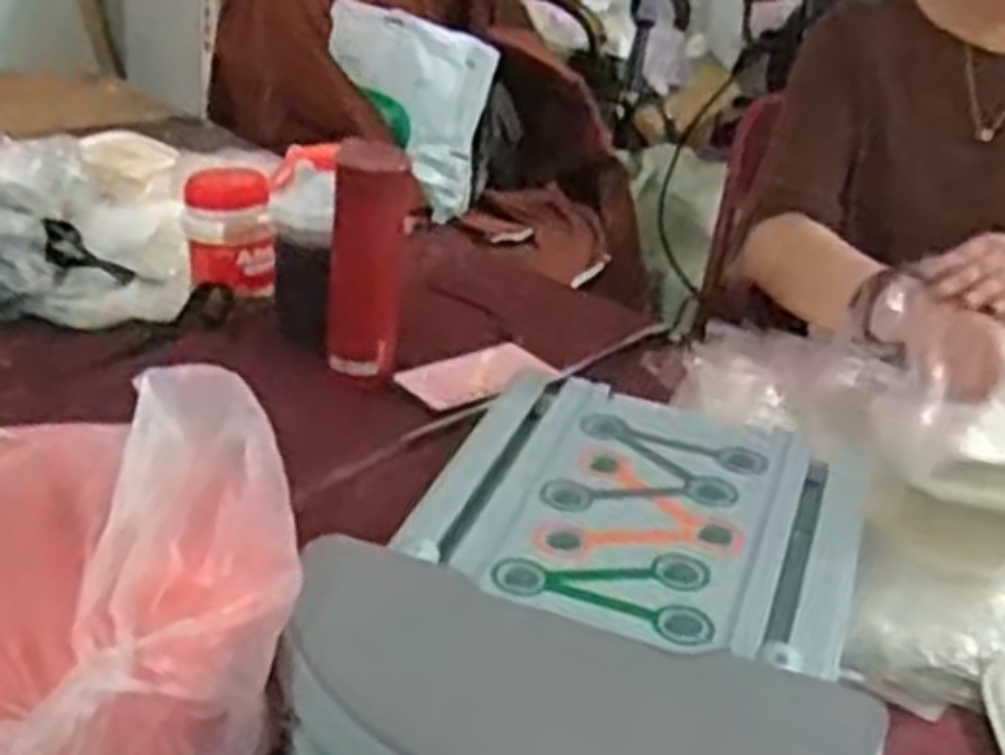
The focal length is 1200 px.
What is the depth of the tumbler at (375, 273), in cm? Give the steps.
Opposite edges: (378, 141), (362, 378)
True size ~ 21.8 cm
Size in the image = sqrt((378 - 362)**2 + (378 - 141)**2) = 238 px
Distance = focal length * true size / size in the image = 1200 * 21.8 / 238 = 109.9 cm
